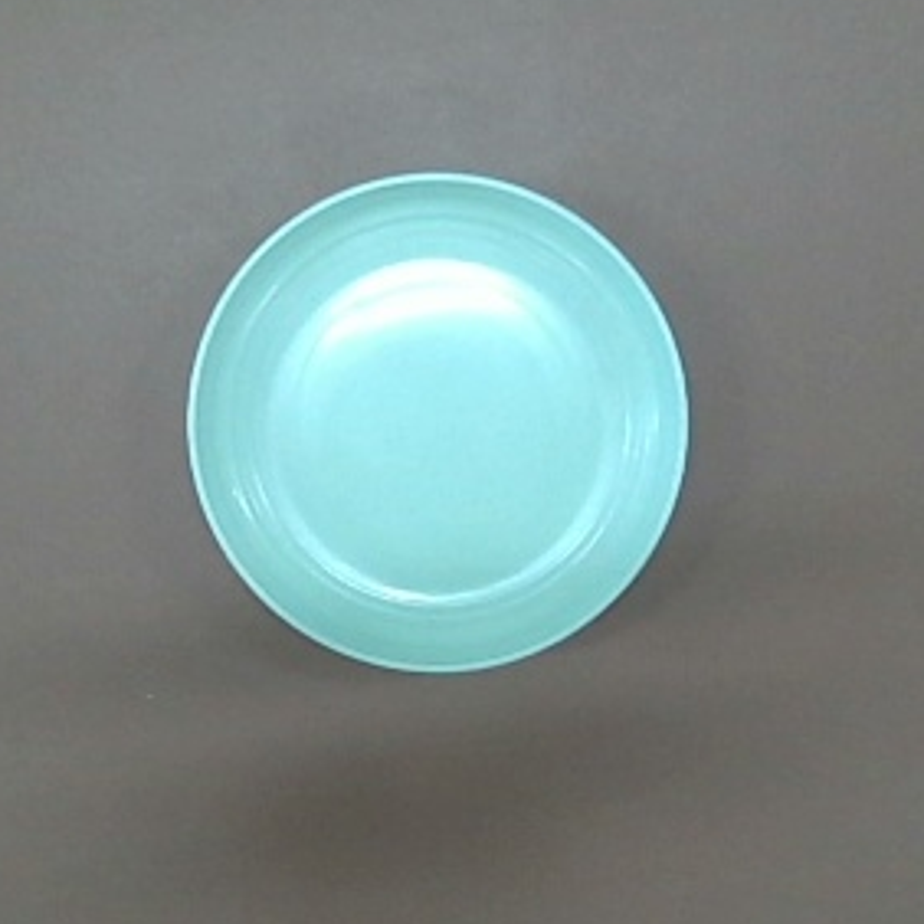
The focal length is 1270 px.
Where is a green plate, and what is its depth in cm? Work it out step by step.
Location: (440, 417)
Edge pixels: (191, 422), (686, 422)
Size in pixels = 686 − 191 = 495 px
True size ≈ 19.5 cm
Depth = focal length × true size ÷ size in pixels = 1270 × 19.5 ÷ 495 = 50.0 cm
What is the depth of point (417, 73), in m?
0.51
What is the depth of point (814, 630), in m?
0.54
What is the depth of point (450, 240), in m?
0.51
